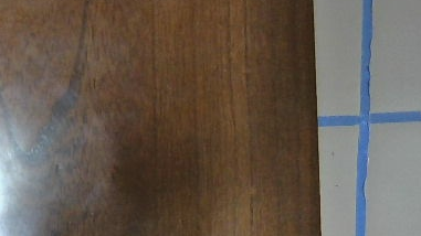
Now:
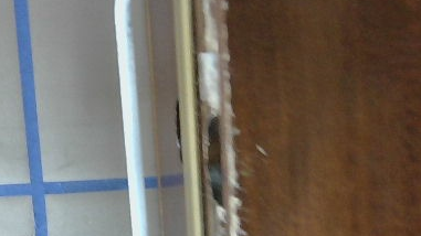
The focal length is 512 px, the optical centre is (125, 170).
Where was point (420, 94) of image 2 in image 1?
out of view
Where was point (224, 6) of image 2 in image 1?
out of view
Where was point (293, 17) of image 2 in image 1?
out of view
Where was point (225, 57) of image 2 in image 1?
out of view
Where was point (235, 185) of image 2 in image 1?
out of view
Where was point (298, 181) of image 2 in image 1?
out of view
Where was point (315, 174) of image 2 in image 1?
out of view
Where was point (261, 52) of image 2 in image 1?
out of view
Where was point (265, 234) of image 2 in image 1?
out of view
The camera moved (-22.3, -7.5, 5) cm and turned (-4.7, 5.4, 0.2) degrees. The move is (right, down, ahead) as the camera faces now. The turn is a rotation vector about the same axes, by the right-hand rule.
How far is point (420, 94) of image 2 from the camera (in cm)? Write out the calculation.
In image 1: out of view, so can't triangulate
Depth by eye ~ 20.1 cm
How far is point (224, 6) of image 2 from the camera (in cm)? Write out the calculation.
In image 1: out of view, so can't triangulate
Depth by eye ~ 18.6 cm
